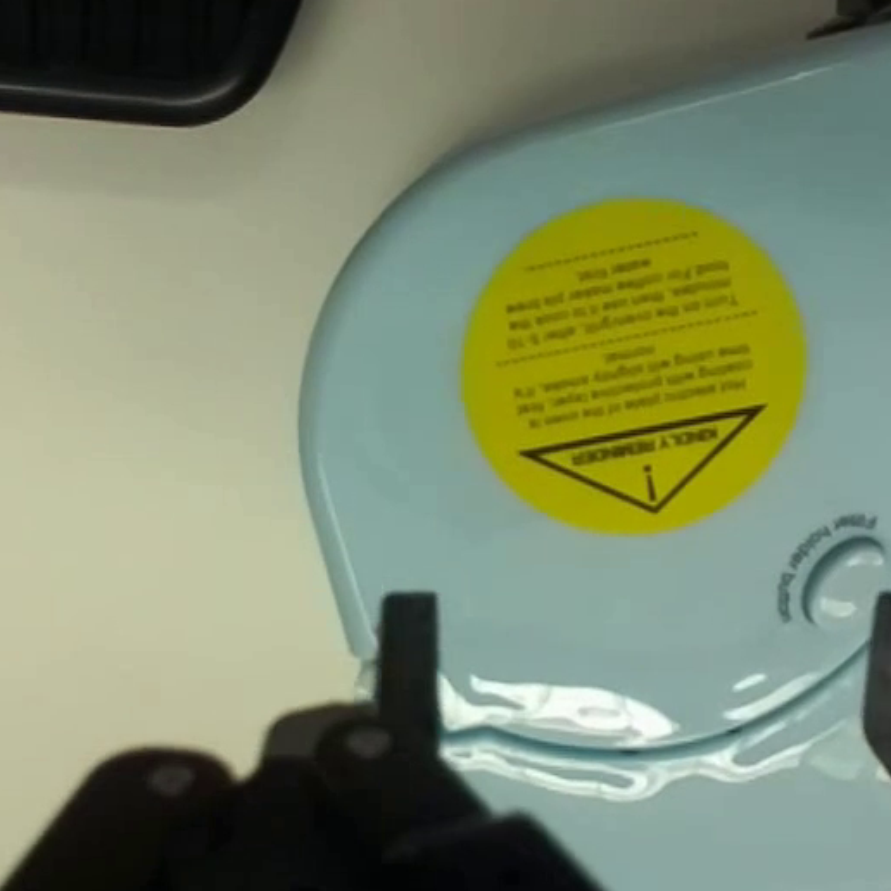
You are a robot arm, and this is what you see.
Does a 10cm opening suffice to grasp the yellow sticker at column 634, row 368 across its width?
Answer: yes
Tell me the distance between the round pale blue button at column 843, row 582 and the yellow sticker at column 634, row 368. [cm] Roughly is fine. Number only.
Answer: 6
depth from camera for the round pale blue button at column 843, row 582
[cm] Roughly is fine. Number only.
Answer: 25
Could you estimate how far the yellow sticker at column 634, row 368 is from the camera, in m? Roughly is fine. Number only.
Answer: 0.24
